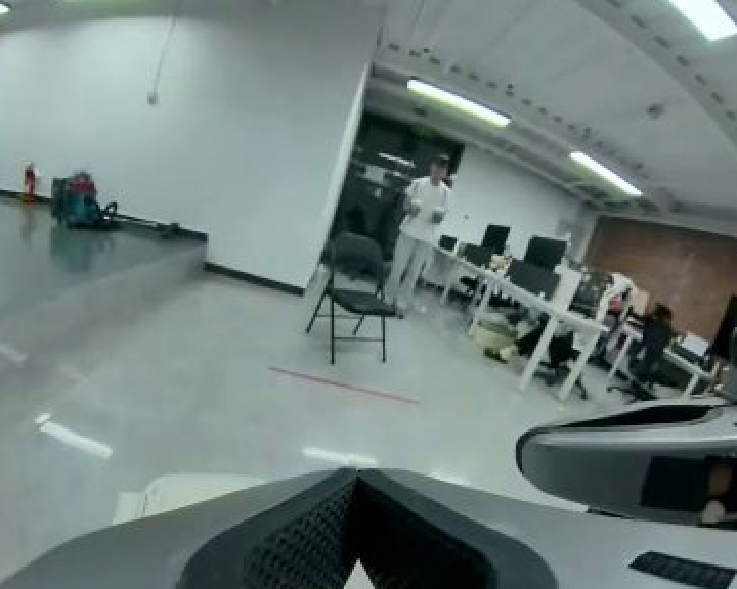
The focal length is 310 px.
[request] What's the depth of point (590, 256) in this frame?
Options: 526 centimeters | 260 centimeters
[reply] 526 centimeters
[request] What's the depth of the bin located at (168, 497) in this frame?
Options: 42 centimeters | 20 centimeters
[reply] 42 centimeters
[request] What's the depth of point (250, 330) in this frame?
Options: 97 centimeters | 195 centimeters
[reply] 195 centimeters
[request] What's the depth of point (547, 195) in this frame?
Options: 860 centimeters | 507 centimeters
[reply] 507 centimeters
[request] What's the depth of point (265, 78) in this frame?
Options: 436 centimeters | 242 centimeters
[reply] 242 centimeters
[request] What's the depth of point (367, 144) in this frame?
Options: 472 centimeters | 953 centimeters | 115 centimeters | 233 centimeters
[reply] 472 centimeters
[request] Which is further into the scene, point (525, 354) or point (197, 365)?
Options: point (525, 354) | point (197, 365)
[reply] point (525, 354)
